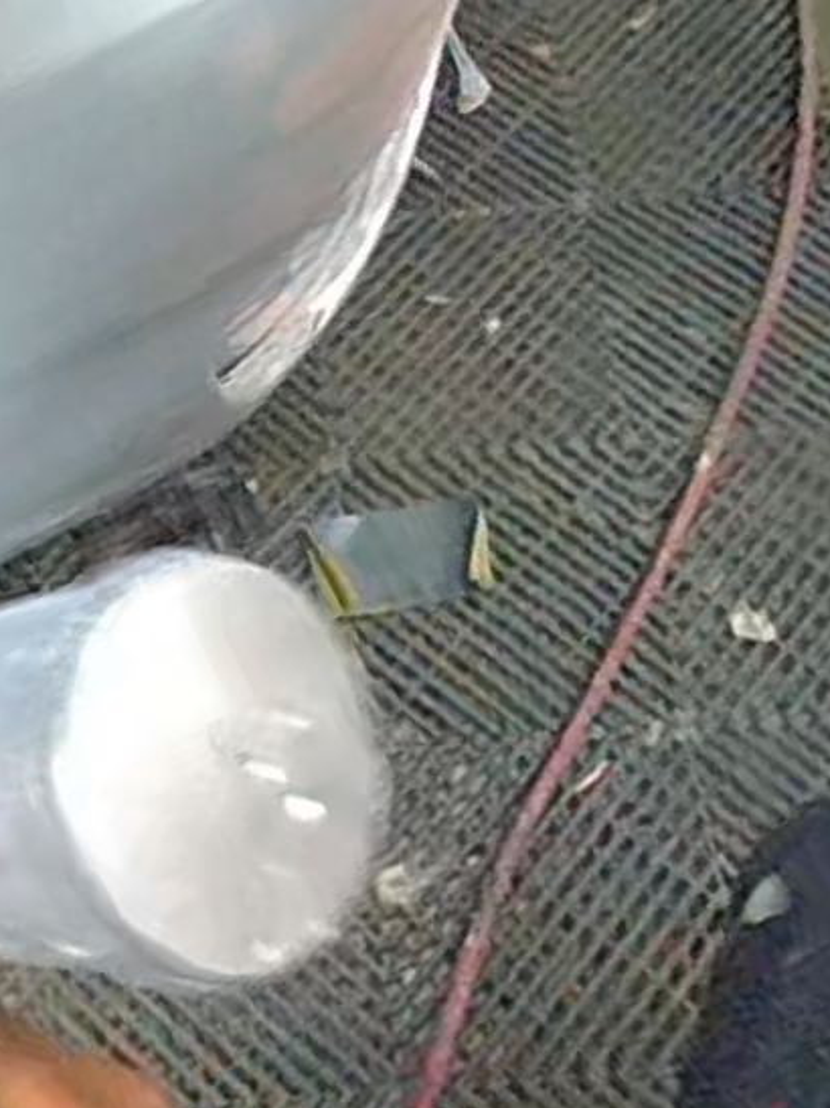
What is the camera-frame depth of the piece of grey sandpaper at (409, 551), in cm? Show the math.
Edges: (311, 572), (491, 544)
Actual span parallel to the image plane ~ 12.0 cm
Span in pixels = sqrt((491 - 311)**2 + (572 - 544)**2) = 182 px
Focal length ~ 1450 px
Depth = focal length * actual span / span in pixels = 1450 * 12.0 / 182 = 95.6 cm
